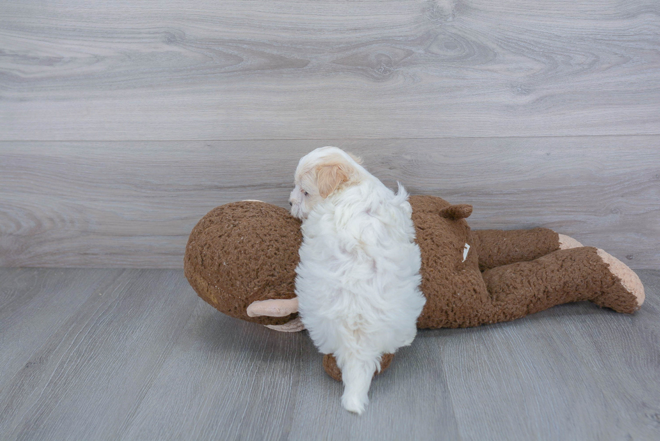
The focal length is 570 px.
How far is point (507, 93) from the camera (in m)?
0.726
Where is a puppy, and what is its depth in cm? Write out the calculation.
Pixel: (355, 266)
Edges: (339, 149), (364, 409)
Apparent size = √((364 − 339)² + (409 − 149)²) = 261 px
Physical size ≈ 26.1 cm
Depth = focal length × physical size ÷ apparent size = 570 × 26.1 ÷ 261 = 57.0 cm
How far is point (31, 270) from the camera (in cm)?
84.9
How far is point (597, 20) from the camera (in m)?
0.702
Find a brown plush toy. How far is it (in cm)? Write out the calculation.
Pixel: (450, 270)
Edges: (184, 260), (638, 280)
Apparent size = √((638 − 184)² + (280 − 260)²) = 454 px
Physical size ≈ 51.3 cm
Depth = focal length × physical size ÷ apparent size = 570 × 51.3 ÷ 454 = 64.4 cm
